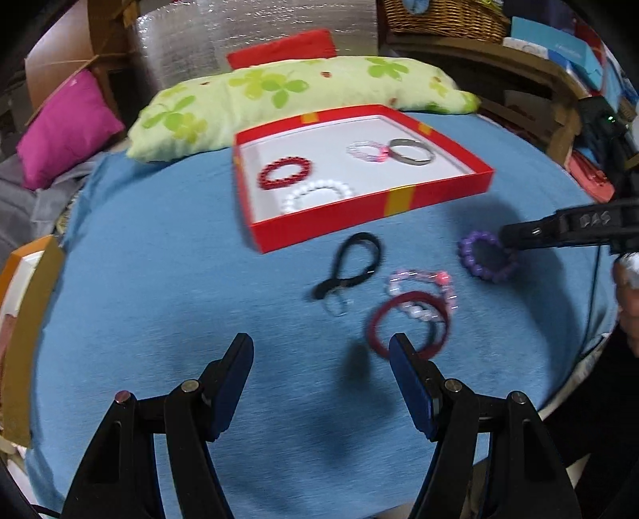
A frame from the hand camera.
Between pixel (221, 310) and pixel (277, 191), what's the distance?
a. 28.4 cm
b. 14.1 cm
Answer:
b
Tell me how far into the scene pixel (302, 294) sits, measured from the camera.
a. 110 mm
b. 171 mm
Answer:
b
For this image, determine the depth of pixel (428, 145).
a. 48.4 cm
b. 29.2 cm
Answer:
b
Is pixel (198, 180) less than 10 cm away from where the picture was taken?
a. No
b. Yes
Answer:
a
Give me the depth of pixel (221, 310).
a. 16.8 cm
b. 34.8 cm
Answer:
a
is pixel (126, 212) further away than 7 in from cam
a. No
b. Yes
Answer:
b
